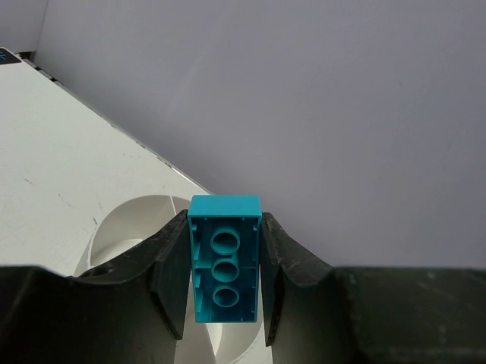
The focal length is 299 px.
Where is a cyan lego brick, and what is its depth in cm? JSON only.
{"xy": [224, 228], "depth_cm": 13.2}
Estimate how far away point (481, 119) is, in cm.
39.3
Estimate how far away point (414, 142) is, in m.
0.424
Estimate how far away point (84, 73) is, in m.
0.491
